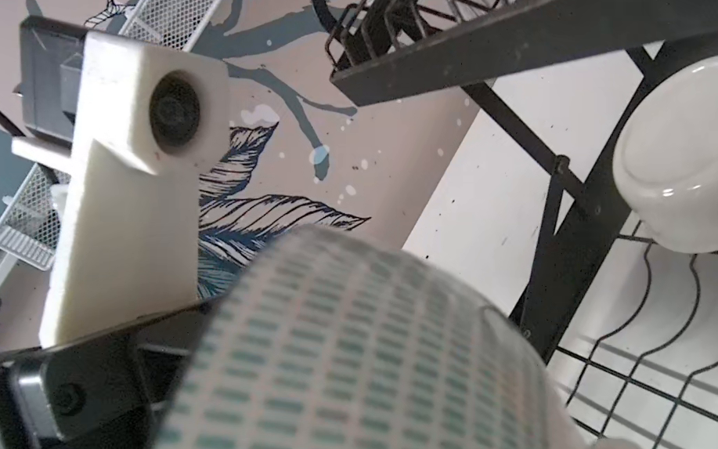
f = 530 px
Q1. Which of these is closer to the viewer: the white bowl seen at (x=715, y=164) or the surface at (x=582, y=322)?
Options: the white bowl seen at (x=715, y=164) | the surface at (x=582, y=322)
A1. the white bowl seen at (x=715, y=164)

Q2. From where the camera sits, does the surface at (x=481, y=215) lie nearer than the surface at (x=557, y=274)?
Options: Yes | No
A2. No

Q3. Which is farther away in this picture, the surface at (x=33, y=362) or the surface at (x=701, y=412)?
Options: the surface at (x=33, y=362) | the surface at (x=701, y=412)
A3. the surface at (x=701, y=412)

Q4. As seen in the photo, which lies farther from the camera: the surface at (x=9, y=367) or the surface at (x=716, y=204)?
Options: the surface at (x=716, y=204) | the surface at (x=9, y=367)
A4. the surface at (x=716, y=204)

